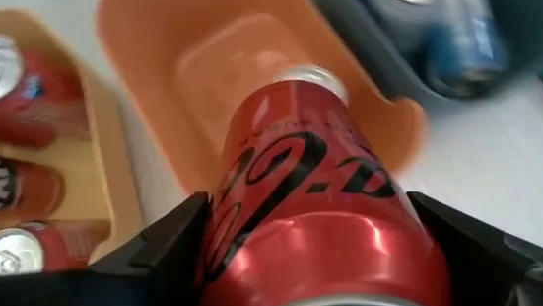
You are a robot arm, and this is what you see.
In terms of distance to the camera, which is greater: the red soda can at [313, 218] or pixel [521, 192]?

pixel [521, 192]

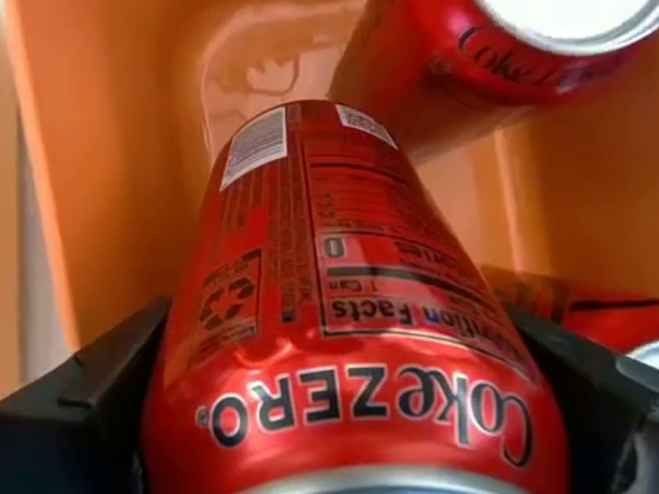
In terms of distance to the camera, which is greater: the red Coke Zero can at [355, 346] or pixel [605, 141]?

pixel [605, 141]

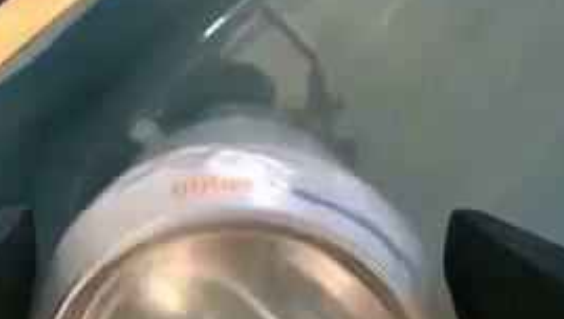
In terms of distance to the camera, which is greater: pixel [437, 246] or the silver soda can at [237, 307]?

pixel [437, 246]

